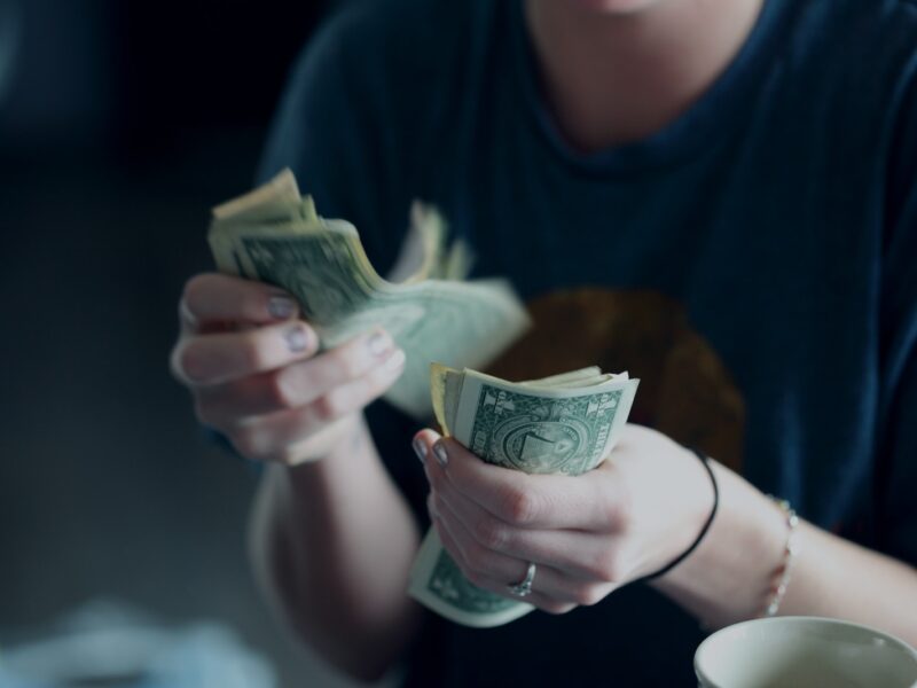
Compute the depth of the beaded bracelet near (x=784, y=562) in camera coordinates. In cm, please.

Around 80.9 cm

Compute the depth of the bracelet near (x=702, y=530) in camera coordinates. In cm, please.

Around 78.3 cm

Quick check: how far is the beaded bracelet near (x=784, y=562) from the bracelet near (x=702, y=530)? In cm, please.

Around 5.2 cm

